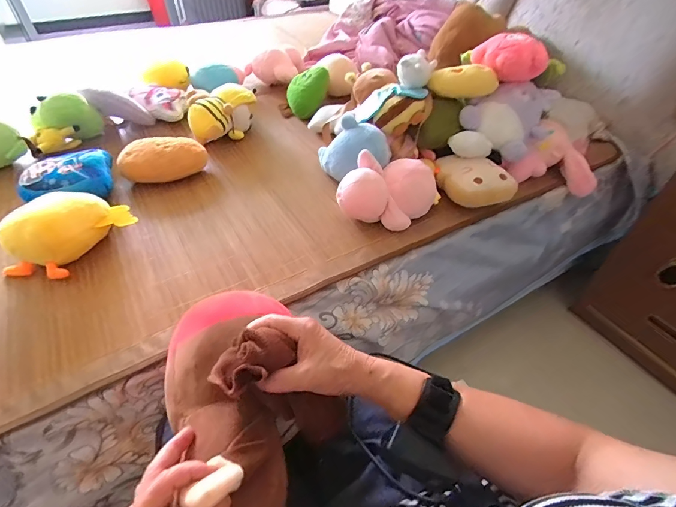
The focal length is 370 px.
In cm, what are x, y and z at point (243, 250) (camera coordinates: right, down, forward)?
(-19.4, -0.6, 75.7)

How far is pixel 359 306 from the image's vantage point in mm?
765

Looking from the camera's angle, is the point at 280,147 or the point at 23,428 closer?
the point at 23,428

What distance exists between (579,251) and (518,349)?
54.6cm

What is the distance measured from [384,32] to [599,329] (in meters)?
1.298

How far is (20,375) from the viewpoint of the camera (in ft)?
1.809

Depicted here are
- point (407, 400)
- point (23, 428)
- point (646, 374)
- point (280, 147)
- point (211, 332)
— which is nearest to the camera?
point (407, 400)

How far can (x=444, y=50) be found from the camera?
1.108 meters

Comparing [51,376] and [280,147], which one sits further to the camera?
[280,147]

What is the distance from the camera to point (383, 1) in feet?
4.925

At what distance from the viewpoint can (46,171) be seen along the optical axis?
2.628 feet

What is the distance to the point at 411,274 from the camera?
0.787m

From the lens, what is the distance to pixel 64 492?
1.805 ft

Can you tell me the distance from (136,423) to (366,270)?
468mm

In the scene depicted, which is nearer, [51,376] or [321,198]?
[51,376]

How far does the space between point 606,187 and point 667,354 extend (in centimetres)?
56.8

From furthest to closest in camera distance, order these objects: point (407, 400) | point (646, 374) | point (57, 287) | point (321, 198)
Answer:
1. point (646, 374)
2. point (321, 198)
3. point (57, 287)
4. point (407, 400)

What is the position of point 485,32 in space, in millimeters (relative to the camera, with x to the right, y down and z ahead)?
(416, -622, 1044)

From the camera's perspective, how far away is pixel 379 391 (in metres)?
0.361

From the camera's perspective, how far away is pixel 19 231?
2.105 feet

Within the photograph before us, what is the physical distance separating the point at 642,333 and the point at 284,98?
1353 millimetres

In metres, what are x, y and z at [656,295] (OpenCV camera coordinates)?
(0.909, 0.121, 1.058)

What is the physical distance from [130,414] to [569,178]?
1118mm
